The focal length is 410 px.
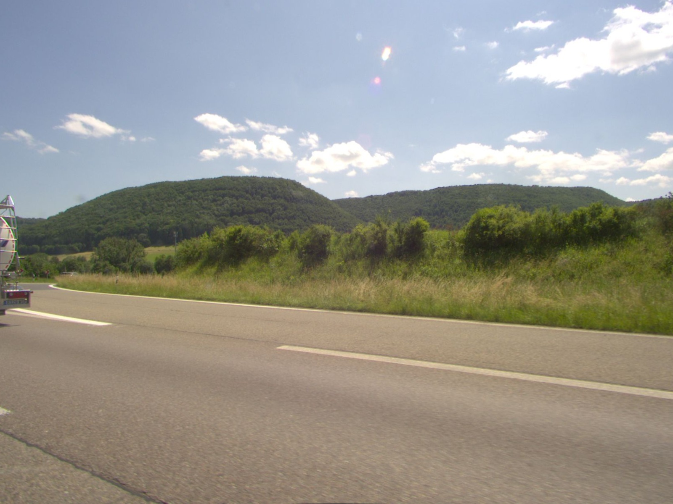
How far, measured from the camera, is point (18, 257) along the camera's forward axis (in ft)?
35.8

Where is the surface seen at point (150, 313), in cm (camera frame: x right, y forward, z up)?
(-582, 1290, -187)

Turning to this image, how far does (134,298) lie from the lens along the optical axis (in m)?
19.4

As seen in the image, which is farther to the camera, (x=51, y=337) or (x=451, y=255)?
(x=451, y=255)

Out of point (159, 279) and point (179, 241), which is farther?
point (179, 241)

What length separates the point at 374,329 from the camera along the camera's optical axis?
9.80 meters

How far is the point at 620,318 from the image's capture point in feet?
32.6

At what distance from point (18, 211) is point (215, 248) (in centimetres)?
2918

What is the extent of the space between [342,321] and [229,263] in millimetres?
29218

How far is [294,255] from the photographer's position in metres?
35.4

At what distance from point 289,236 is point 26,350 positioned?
30421 mm

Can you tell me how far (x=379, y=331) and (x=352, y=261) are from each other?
22.1 m

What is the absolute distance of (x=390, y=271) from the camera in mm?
28576

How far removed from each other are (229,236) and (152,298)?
771 inches

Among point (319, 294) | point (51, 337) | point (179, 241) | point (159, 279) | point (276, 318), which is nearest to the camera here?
point (51, 337)

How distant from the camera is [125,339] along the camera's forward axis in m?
8.32

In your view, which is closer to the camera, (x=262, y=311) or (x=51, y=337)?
(x=51, y=337)

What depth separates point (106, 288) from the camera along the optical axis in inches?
1034

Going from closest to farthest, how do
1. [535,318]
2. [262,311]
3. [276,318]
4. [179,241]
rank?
[535,318]
[276,318]
[262,311]
[179,241]

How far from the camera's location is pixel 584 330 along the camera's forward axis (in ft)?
31.8

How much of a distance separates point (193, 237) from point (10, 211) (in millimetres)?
35019

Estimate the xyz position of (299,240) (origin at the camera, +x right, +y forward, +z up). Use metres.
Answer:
(-3.21, 35.67, 0.95)

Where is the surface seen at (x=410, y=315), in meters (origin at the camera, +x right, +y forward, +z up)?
(2.29, 12.72, -1.88)
